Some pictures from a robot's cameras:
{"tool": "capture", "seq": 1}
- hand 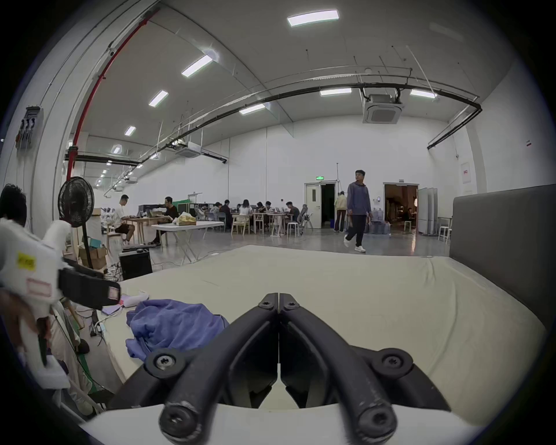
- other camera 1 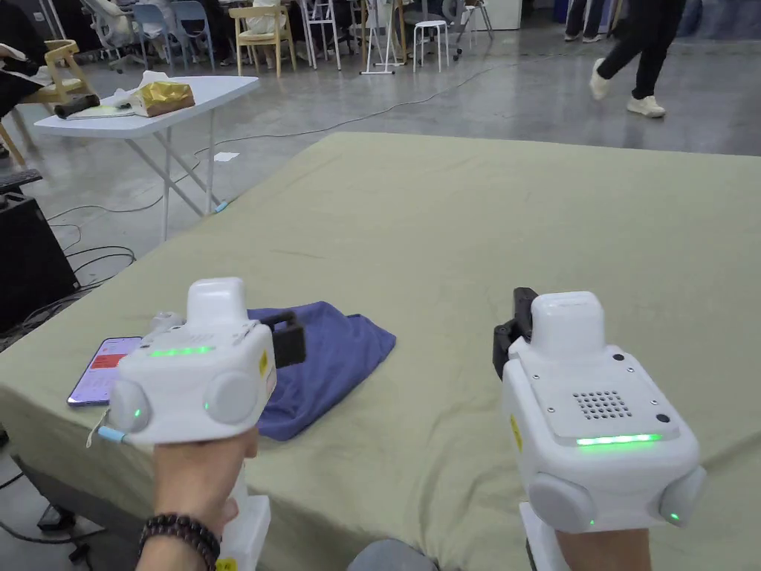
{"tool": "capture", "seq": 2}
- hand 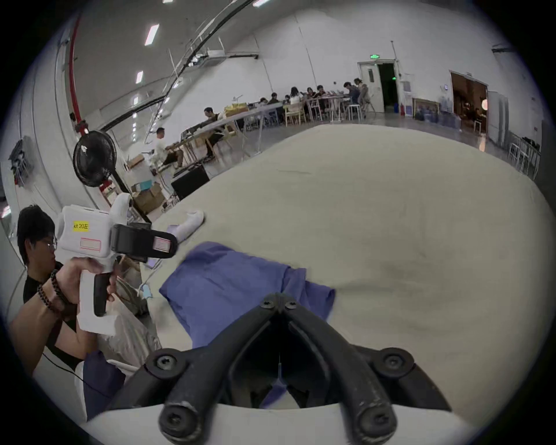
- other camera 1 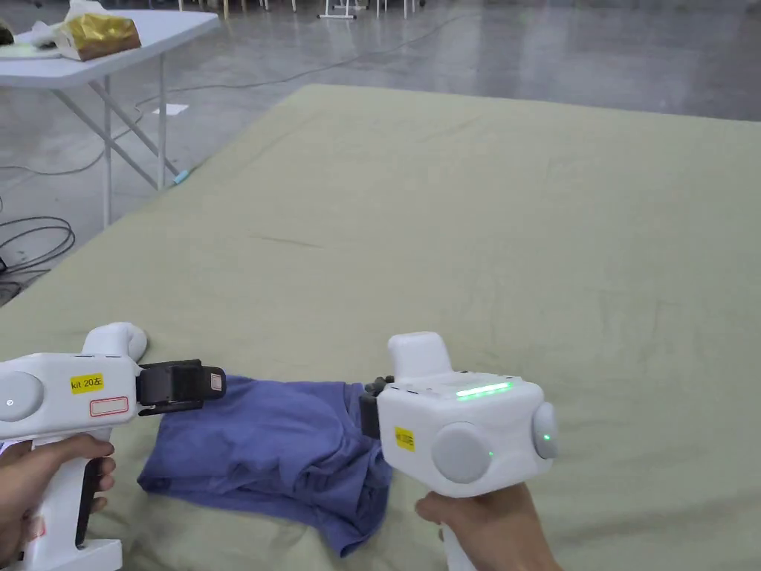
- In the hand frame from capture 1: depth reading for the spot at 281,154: 25.0 ft
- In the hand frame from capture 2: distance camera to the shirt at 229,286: 0.8 ft
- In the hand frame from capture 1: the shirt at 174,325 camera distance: 1.2 ft
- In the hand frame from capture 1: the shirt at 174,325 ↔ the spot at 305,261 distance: 3.1 ft
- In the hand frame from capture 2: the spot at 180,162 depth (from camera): 10.6 ft
